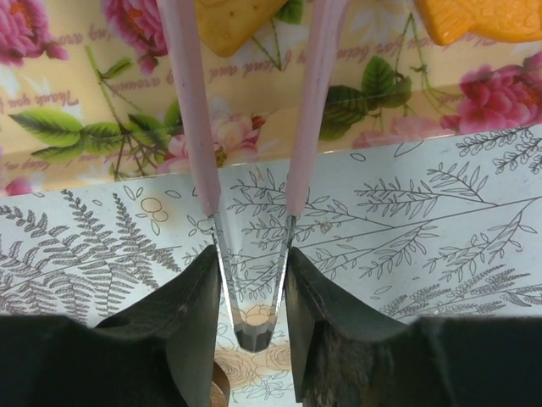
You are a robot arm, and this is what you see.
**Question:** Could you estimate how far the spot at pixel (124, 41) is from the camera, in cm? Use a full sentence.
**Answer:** The spot at pixel (124, 41) is at a depth of 11.2 cm.

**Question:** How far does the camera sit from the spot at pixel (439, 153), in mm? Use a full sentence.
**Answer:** The camera is separated from the spot at pixel (439, 153) by 136 mm.

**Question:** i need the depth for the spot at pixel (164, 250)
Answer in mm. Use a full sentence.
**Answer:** The spot at pixel (164, 250) has a depth from the camera of 167 mm.

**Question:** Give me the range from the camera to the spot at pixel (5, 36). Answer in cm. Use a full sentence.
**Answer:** From where the picture was taken, the spot at pixel (5, 36) is about 11.1 cm away.

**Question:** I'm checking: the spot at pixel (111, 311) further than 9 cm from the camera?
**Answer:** yes

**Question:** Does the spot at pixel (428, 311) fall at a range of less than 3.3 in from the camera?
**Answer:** no

